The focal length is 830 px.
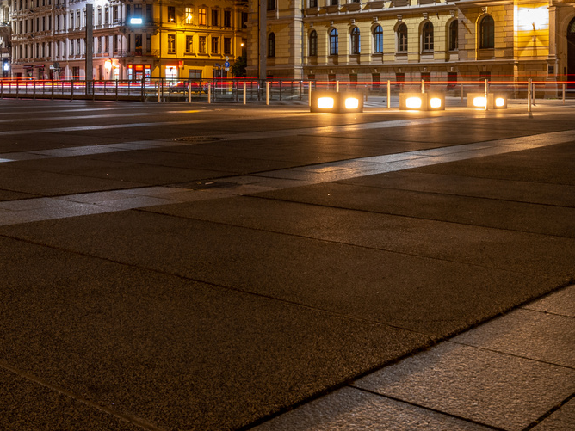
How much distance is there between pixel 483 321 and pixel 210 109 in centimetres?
2923

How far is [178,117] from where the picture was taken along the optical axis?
2671cm

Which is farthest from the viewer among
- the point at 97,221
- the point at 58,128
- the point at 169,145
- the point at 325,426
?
the point at 58,128

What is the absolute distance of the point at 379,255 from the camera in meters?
6.04

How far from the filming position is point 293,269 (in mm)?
5606

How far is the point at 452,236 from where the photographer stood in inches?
264

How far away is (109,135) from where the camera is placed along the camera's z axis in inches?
729

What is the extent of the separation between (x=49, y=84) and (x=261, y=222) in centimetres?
7035

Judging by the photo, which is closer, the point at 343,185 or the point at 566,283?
the point at 566,283

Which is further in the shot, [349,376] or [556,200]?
[556,200]

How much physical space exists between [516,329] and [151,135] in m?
14.9

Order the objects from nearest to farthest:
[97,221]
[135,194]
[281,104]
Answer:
[97,221], [135,194], [281,104]

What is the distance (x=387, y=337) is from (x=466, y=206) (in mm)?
4347

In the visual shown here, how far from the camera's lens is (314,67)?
69.6 metres

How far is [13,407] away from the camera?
131 inches

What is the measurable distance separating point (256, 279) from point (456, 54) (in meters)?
55.2

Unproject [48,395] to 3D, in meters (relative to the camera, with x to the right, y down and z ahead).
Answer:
(-0.94, 0.70, 3.44)

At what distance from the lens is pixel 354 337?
4122 millimetres

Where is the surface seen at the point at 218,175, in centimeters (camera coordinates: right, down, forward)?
(-87, -53, 1087)

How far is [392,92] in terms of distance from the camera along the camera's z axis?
5562 centimetres

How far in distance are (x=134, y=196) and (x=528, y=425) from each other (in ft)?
21.6

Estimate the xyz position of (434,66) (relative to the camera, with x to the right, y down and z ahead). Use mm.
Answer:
(10690, -10820, 59270)
